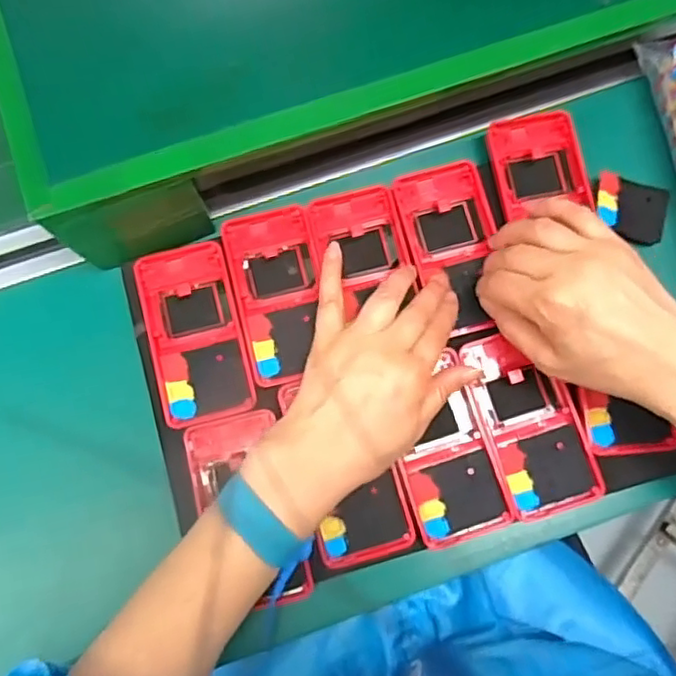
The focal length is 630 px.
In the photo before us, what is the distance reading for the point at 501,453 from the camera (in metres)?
0.419

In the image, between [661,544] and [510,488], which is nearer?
[510,488]

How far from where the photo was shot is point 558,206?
1.328 feet

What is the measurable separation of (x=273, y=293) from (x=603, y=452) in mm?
250

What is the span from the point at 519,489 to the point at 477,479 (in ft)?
0.092

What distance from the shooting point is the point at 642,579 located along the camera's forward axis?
42.72 inches

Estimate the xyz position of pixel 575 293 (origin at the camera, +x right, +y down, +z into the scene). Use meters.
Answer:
(0.133, -0.025, 0.355)

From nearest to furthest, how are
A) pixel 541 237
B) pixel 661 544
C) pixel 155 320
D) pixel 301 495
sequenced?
pixel 301 495, pixel 541 237, pixel 155 320, pixel 661 544

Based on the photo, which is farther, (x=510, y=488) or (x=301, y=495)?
(x=510, y=488)

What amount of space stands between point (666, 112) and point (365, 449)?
0.345 metres

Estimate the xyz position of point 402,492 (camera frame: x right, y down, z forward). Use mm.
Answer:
(42, 101, 414)

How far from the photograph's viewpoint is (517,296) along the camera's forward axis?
387 mm

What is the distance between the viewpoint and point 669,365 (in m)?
0.349

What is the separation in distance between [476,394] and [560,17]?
0.246 metres

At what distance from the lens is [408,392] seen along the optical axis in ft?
1.238

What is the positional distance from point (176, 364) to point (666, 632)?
104.0 centimetres

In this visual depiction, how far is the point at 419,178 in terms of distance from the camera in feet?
1.539

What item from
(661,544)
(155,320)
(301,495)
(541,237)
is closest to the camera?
(301,495)

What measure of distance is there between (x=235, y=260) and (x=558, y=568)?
354 mm

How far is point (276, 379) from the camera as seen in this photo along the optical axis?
0.437 m

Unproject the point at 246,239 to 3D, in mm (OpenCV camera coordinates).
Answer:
(-66, -72, 460)

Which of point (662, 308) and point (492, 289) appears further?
point (492, 289)

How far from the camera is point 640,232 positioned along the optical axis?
1.530 feet
